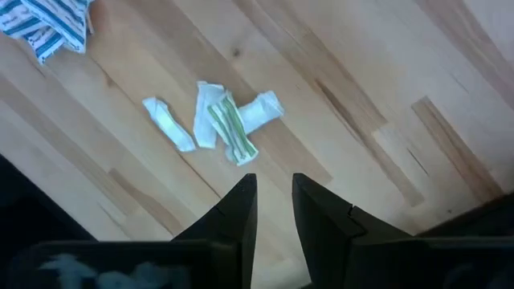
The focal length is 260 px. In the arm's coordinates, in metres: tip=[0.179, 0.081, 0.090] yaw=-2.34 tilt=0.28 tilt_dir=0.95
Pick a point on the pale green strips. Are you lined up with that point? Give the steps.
Pale green strips: pixel (226, 123)
Going straight down, the gripper lands at: (307, 118)
Offset right in the image: about -0.060 m
Offset up in the image: about -0.004 m
Image right, in the arm's axes = (cos(yaw), sin(yaw)) = (cos(-2.34), sin(-2.34)) = (-0.696, -0.718)
Image up, in the arm's axes = (-sin(yaw), cos(yaw)) = (0.718, -0.696)
Move = offset right * image right + offset up * image up = -0.060 * (-0.696, -0.718) + (-0.004) * (0.718, -0.696) = (0.039, 0.046) m
Goal = tip + move = (0.179, 0.081) + (0.039, 0.046) = (0.218, 0.127) m
Distance to move = sqrt(0.039^2 + 0.046^2) = 0.060 m
Lined up (within 0.02 m)? 0.060 >= 0.02, so no
